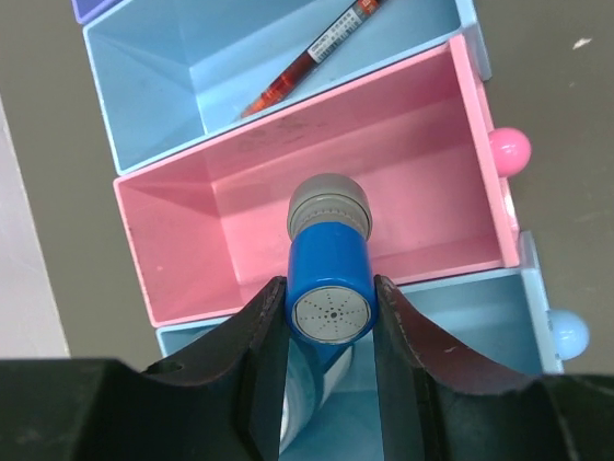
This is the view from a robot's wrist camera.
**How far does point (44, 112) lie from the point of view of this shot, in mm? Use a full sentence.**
From the lens, point (44, 112) is about 343 mm away.

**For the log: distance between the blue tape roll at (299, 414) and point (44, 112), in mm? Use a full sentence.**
The blue tape roll at (299, 414) and point (44, 112) are 309 mm apart.

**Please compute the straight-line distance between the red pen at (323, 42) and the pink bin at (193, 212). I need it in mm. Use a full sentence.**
As the crow flies, the red pen at (323, 42) to the pink bin at (193, 212) is 118 mm.

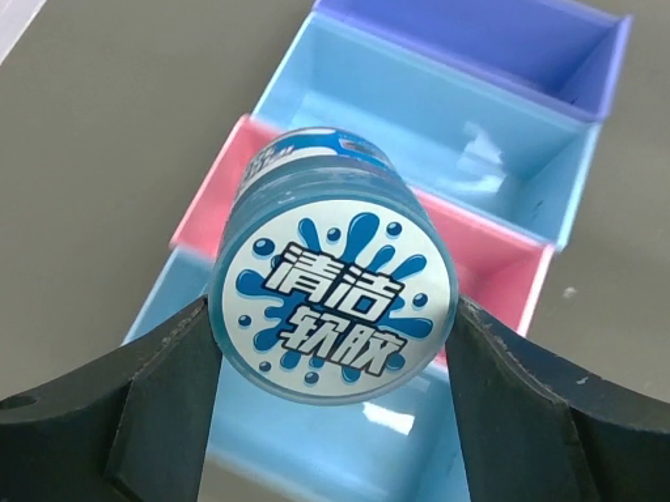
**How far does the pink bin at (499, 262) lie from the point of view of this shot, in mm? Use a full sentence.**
From the lens, the pink bin at (499, 262) is about 281 mm away.

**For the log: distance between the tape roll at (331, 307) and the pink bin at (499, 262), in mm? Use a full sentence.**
The tape roll at (331, 307) and the pink bin at (499, 262) are 181 mm apart.

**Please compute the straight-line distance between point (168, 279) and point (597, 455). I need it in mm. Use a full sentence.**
As the crow flies, point (168, 279) to point (597, 455) is 205 mm.

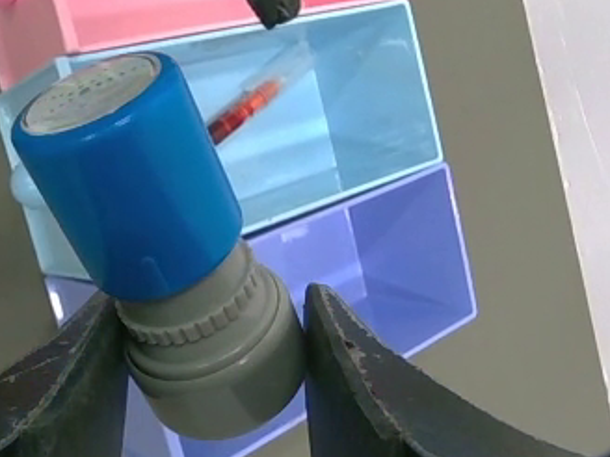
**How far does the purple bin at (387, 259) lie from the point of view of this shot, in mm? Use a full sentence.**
From the lens, the purple bin at (387, 259) is about 376 mm away.

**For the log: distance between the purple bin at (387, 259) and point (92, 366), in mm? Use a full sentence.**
The purple bin at (387, 259) and point (92, 366) are 284 mm apart.

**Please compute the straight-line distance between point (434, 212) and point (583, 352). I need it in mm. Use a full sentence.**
As the crow flies, point (434, 212) to point (583, 352) is 246 mm.

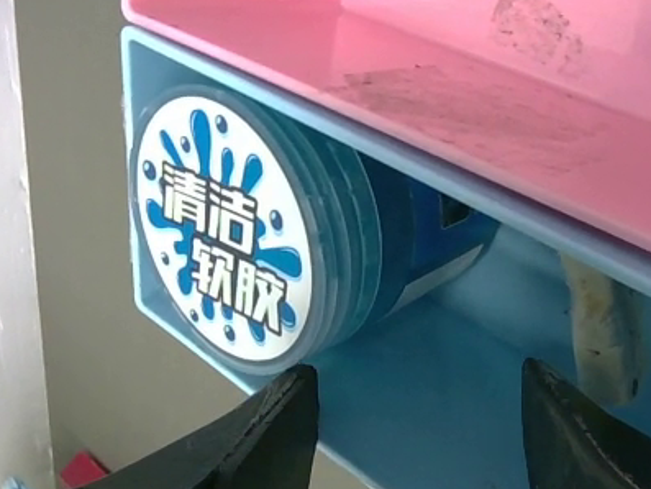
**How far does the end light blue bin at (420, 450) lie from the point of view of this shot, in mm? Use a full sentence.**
From the lens, the end light blue bin at (420, 450) is about 145 mm away.

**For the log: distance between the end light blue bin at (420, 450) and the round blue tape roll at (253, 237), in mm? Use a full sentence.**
The end light blue bin at (420, 450) and the round blue tape roll at (253, 237) are 62 mm apart.

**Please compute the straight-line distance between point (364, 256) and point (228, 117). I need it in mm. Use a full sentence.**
As the crow flies, point (364, 256) to point (228, 117) is 38 mm.

